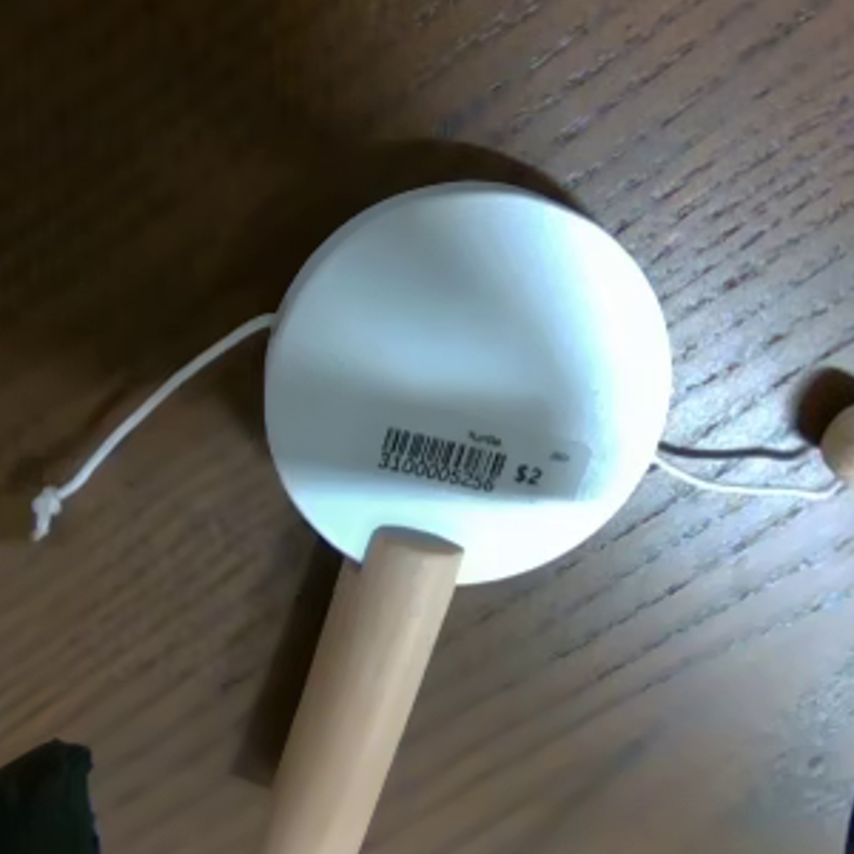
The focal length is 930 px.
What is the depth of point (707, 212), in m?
0.114
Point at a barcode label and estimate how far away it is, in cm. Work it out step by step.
Pixel: (417, 454)
Edges: (383, 447), (503, 473)
Span in pixels = sqrt((503 - 383)**2 + (473 - 447)**2) = 123 px
Actual span ~ 1.5 cm
Distance = focal length * actual span / span in pixels = 930 * 1.5 / 123 = 11.3 cm
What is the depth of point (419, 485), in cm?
11.2
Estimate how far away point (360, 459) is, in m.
0.109
